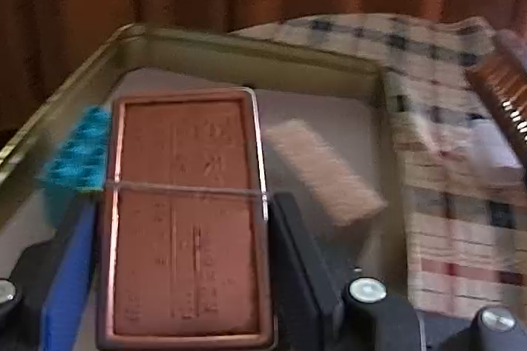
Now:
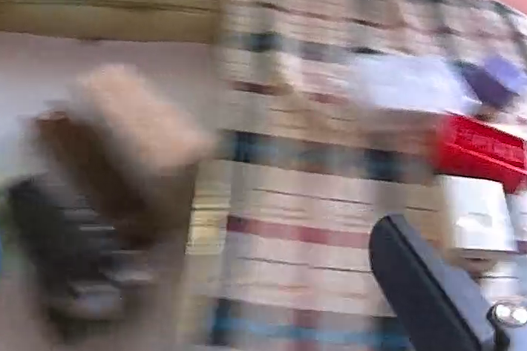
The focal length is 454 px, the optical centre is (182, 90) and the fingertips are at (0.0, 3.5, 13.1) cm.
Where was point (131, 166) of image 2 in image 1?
[321, 216]
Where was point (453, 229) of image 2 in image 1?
out of view
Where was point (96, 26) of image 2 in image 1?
[248, 74]
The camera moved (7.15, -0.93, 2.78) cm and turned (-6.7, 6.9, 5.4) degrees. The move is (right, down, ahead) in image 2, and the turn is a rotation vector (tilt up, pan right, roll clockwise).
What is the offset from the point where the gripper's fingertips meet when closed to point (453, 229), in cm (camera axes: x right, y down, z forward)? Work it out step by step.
Match in image 1: out of view, so can't triangulate
Depth ≈ 18.4 cm
Right of the camera ≈ 13.1 cm
Down from the camera ≈ 6.7 cm
Offset = (right, down, depth) - fingertips = (13.1, 6.7, 18.4) - (0.0, 3.5, 13.1) = (13.1, 3.2, 5.3) cm
Between the fingers? no
